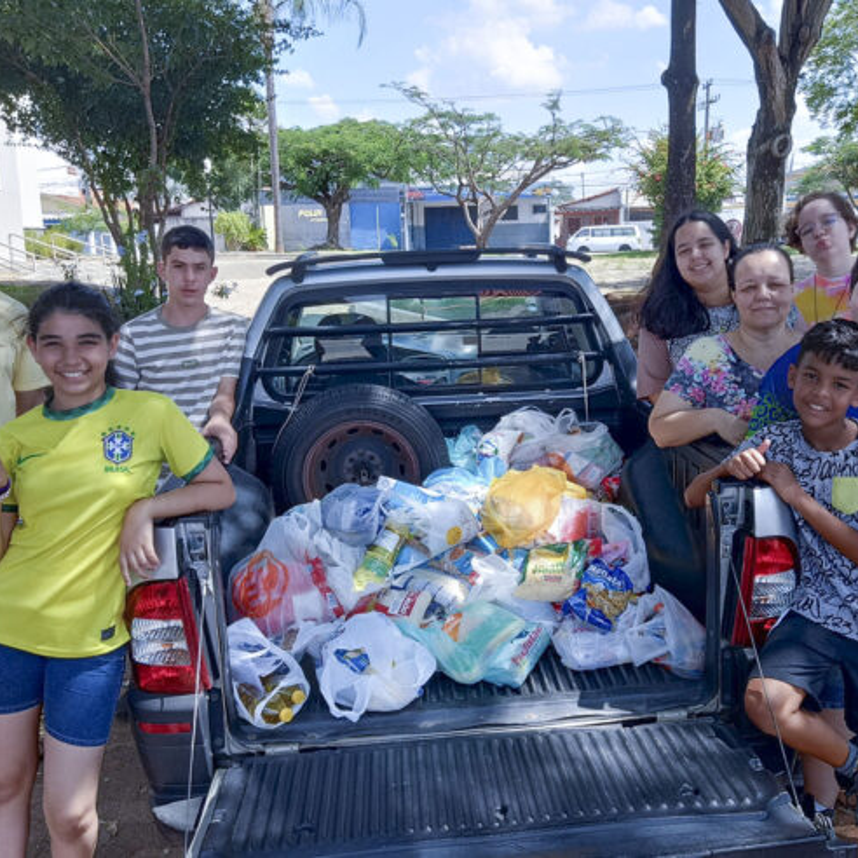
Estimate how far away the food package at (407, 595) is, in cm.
292.6
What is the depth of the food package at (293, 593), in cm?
281.4
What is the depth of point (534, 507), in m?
3.105
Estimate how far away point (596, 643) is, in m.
2.709
